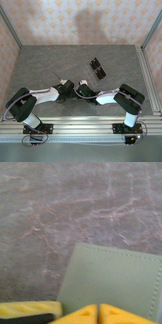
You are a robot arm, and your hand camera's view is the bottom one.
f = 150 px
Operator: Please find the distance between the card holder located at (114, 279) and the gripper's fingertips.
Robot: 2.2 centimeters.
